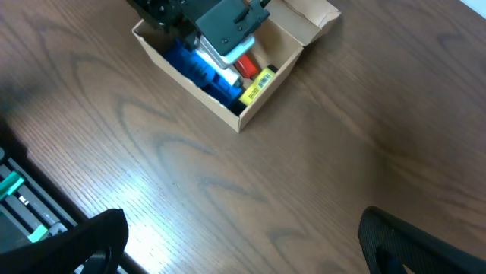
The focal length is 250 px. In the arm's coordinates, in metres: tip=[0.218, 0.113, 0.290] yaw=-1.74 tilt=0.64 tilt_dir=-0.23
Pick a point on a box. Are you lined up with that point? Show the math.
Box: at (301, 20)
Going straight down, the gripper lands at: (233, 197)
Gap right in the picture ≈ 0.108 m
Gap up in the picture ≈ 0.283 m
Picture right, in the arm's axes = (cos(yaw), sin(yaw)) = (cos(-1.74), sin(-1.74)) = (-0.168, -0.986)
Picture up, in the arm's axes = (-sin(yaw), cos(yaw)) = (0.986, -0.168)
Move = gap right · picture right + gap up · picture up = 0.108 · (-0.168, -0.986) + 0.283 · (0.986, -0.168) = (0.261, -0.154) m
Target = tip + move = (0.218, 0.113) + (0.261, -0.154) = (0.479, -0.041) m
Distance to move = √(0.261² + (-0.154)²) = 0.303 m
Lined up (within 0.02 m)? 0.303 ≥ 0.02, so no
